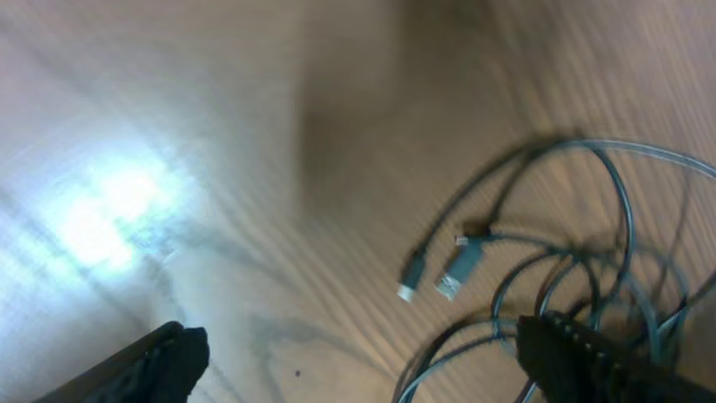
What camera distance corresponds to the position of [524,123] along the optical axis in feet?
0.830

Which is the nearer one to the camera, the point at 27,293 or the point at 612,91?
the point at 27,293

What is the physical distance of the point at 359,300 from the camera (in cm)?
25.0

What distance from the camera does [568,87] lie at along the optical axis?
0.839 ft

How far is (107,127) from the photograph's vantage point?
0.195 metres

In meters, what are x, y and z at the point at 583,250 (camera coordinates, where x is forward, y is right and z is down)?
(0.288, 0.173, 0.038)

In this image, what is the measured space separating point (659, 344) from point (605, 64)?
0.252 meters

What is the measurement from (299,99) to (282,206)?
62mm

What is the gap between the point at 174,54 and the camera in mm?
195

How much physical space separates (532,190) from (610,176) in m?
0.068

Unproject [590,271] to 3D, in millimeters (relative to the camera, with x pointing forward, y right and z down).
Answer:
(295, 182, 55)

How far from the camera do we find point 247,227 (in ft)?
0.730

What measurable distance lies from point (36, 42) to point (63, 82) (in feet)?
0.065

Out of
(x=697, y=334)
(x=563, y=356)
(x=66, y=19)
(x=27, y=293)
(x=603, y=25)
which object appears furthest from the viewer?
(x=697, y=334)

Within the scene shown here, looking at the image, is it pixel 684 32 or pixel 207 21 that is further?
pixel 684 32

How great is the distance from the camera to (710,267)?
12.87 inches

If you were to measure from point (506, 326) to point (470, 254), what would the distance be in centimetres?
7.0

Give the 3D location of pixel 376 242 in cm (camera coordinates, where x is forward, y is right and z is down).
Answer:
(24.5, 1.2, 2.6)

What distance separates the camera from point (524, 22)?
23.8 centimetres

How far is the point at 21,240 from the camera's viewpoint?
196 mm

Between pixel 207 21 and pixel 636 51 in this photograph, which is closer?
pixel 207 21

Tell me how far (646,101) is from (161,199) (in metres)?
0.332

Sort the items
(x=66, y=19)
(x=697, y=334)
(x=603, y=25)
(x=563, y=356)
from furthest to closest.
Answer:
(x=697, y=334), (x=603, y=25), (x=66, y=19), (x=563, y=356)
